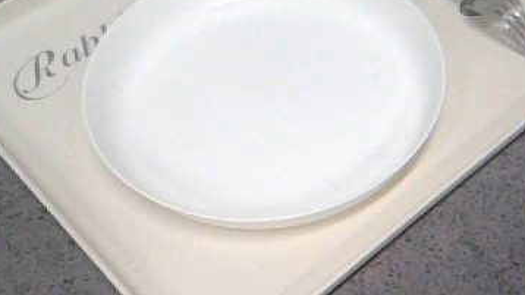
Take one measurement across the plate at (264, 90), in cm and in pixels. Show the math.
Real span ≈ 18.2 cm
Edge pixels: (84, 91), (443, 91)
Apparent span = 443 − 84 = 359 px
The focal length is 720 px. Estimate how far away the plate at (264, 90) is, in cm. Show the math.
Distance from the camera = focal length × real span / apparent span = 720 × 18.2 / 359 = 36.5 cm
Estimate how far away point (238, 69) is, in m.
0.394
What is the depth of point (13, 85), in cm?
39.5
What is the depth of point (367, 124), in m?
0.371
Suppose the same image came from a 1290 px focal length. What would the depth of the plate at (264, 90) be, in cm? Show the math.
Distance from the camera = focal length × real span / apparent span = 1290 × 18.2 / 359 = 65.4 cm
